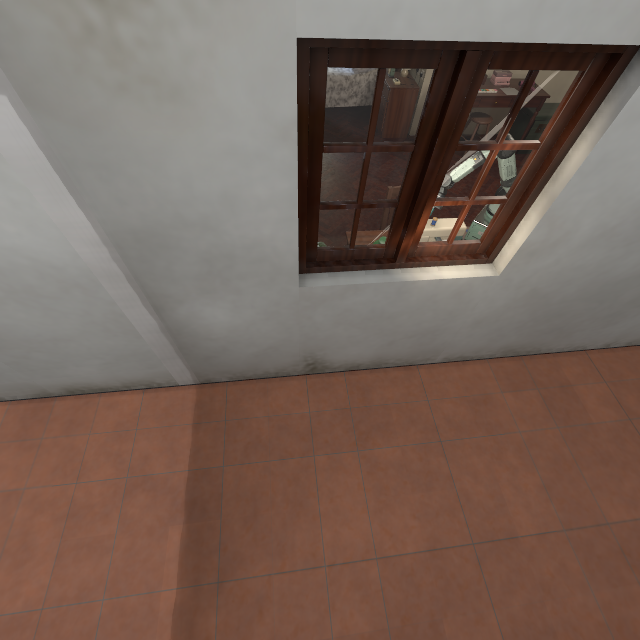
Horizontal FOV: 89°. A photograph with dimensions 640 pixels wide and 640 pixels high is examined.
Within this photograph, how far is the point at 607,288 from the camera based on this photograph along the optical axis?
6.635 ft

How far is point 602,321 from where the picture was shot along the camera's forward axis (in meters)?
2.389

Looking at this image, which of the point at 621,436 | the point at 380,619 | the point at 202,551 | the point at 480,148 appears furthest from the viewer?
the point at 621,436

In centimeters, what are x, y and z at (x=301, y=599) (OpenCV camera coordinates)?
(-10.1, 152.8, 177.6)

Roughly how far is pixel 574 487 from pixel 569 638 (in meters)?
0.811

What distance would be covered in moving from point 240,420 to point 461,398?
65.30 inches

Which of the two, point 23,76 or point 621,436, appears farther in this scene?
point 621,436

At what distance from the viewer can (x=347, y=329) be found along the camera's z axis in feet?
6.760

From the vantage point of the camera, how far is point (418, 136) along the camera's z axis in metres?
1.223

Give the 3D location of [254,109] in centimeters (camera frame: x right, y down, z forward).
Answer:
(-19.5, -62.7, 96.8)

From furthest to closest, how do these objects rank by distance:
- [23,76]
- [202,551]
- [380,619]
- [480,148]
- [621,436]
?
[621,436] > [202,551] > [380,619] > [480,148] > [23,76]

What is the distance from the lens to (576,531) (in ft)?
6.630

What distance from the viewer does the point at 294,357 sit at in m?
2.287

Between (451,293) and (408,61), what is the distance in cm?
117.6

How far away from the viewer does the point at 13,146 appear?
974 mm

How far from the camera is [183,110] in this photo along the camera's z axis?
0.948 metres

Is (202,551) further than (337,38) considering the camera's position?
Yes

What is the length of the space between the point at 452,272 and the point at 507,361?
1366mm

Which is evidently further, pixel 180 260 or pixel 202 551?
pixel 202 551

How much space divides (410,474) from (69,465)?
2218mm

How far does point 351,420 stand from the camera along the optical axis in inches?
92.34

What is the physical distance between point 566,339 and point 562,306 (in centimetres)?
61.2

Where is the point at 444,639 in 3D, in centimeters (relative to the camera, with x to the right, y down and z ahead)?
(65.6, 168.5, 171.3)
